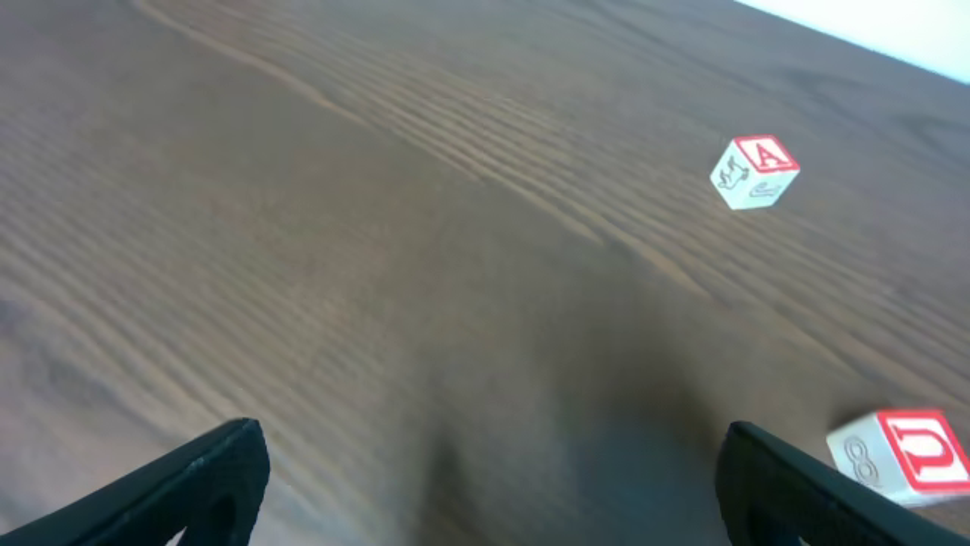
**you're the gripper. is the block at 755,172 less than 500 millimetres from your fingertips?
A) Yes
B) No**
A) Yes

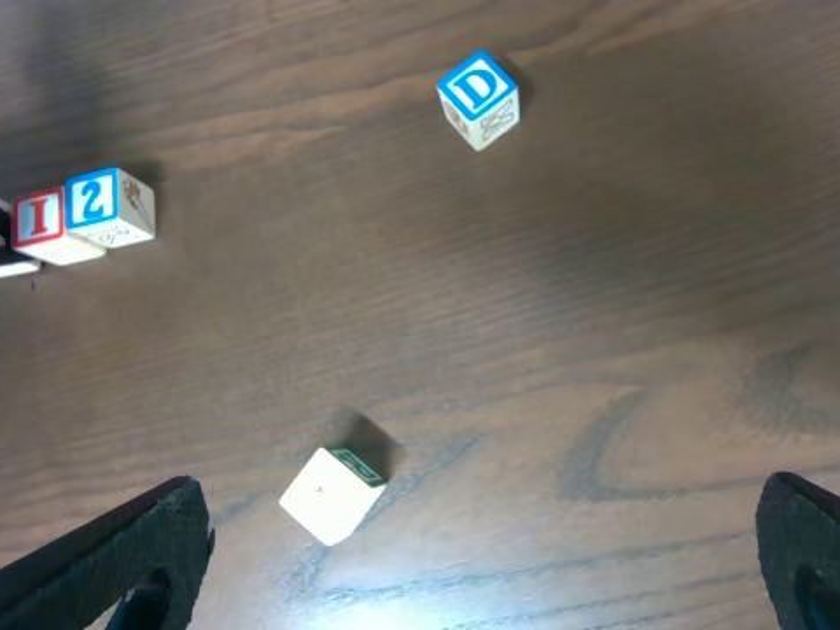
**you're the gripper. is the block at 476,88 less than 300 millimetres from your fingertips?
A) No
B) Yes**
B) Yes

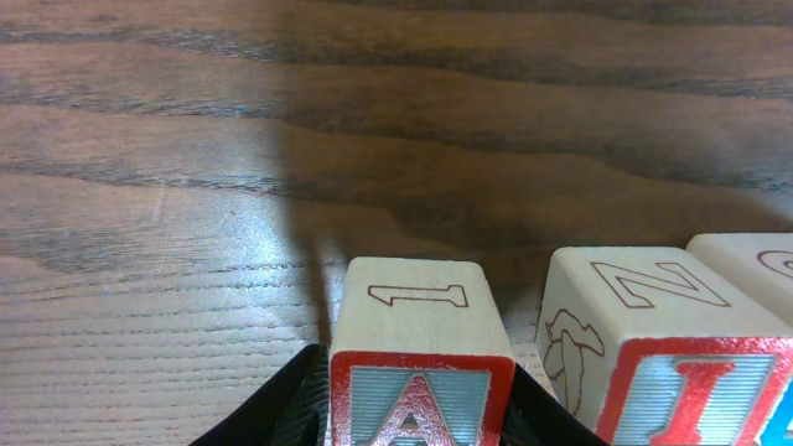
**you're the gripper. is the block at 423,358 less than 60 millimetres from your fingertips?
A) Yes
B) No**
A) Yes

